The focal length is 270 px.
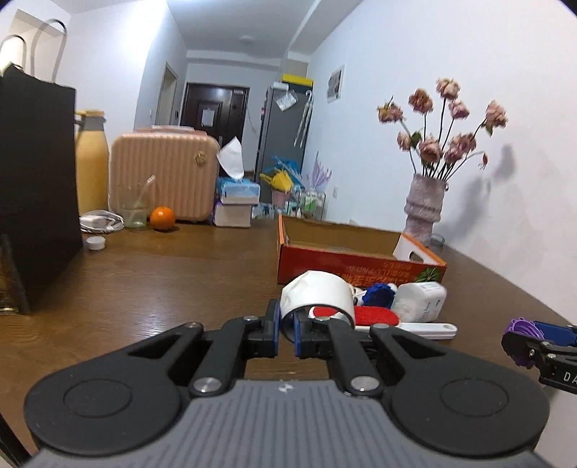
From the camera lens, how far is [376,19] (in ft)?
4.769

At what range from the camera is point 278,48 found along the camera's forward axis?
3.483m

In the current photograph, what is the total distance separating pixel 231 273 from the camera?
1.526 ft

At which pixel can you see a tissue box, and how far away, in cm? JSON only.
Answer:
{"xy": [238, 189], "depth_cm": 69.0}

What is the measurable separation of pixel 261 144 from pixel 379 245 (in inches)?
110.26

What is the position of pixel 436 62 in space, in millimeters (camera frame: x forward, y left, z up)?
(947, -722, 866)

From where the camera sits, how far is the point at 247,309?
368 millimetres

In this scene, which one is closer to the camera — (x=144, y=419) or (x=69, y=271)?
(x=144, y=419)

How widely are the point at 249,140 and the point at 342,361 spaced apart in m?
5.007

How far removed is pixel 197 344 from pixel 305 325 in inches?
1.83

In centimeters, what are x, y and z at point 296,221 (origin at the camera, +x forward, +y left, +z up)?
(64.1, -2.2, 4.6)

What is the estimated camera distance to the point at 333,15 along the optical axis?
2.038m

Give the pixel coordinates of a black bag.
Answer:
[36, 187]

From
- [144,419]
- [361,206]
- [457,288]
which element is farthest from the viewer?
[361,206]

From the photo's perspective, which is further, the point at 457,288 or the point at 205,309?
the point at 457,288

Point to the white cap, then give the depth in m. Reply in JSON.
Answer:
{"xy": [317, 293], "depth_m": 0.141}

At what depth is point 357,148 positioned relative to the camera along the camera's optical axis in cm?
183.3

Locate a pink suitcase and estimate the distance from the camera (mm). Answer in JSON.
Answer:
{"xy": [164, 175], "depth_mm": 629}

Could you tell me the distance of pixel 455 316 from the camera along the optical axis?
41.2 centimetres

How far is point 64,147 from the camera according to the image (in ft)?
1.098

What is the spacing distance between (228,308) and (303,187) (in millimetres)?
2408
